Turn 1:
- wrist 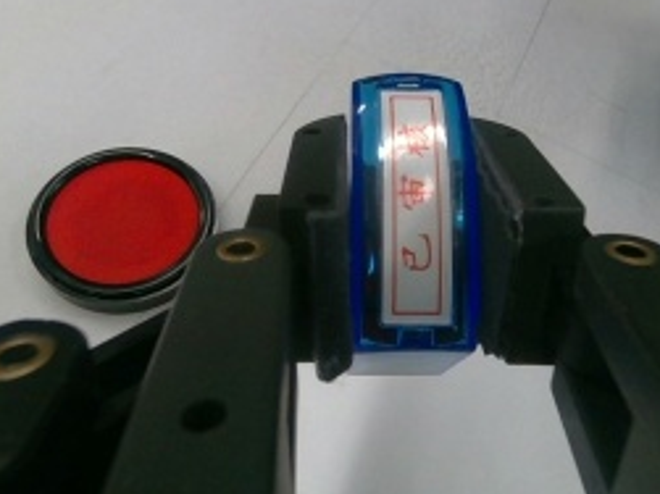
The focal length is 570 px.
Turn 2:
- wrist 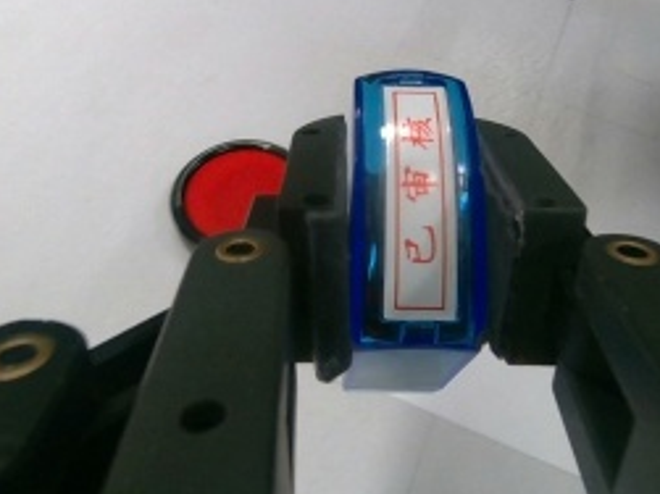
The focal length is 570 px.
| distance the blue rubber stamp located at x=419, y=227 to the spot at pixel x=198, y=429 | 53 mm |
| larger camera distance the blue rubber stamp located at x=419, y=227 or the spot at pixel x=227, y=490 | the blue rubber stamp located at x=419, y=227 |
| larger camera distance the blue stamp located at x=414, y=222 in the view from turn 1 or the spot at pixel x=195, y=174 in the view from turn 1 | the spot at pixel x=195, y=174 in the view from turn 1 |
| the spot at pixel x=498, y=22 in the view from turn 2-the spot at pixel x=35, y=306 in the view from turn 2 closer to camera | the spot at pixel x=35, y=306 in the view from turn 2 |
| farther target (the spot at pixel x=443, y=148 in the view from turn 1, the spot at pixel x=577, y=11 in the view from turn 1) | the spot at pixel x=577, y=11 in the view from turn 1 |
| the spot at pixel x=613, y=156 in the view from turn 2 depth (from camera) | 313 mm |
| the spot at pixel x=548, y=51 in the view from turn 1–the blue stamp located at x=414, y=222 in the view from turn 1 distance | 275 mm |
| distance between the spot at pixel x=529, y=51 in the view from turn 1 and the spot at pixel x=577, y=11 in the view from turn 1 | 59 mm |
